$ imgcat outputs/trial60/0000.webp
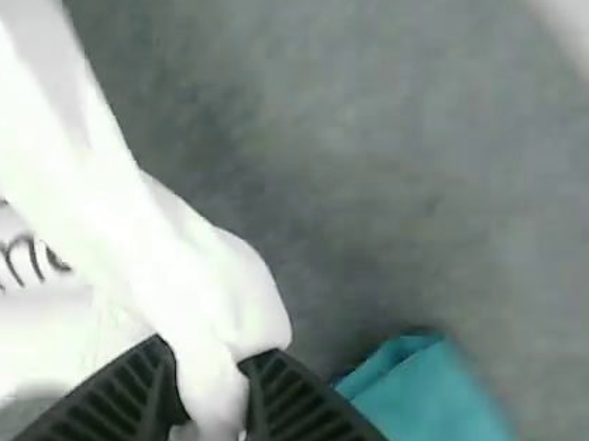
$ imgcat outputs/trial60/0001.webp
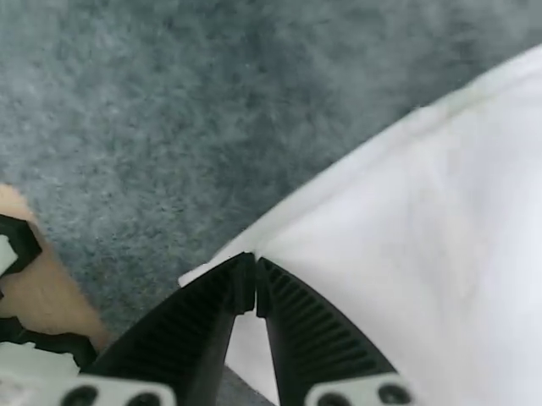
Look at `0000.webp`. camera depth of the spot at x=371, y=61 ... 37 centimeters
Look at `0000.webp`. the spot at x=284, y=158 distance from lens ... 35 centimeters
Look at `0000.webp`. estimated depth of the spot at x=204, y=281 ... 12 centimeters
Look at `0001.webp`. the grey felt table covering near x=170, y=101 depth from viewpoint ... 12 centimeters
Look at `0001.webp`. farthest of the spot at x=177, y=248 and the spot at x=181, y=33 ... the spot at x=177, y=248
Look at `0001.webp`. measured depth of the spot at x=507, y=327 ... 15 centimeters
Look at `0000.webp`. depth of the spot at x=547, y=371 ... 41 centimeters
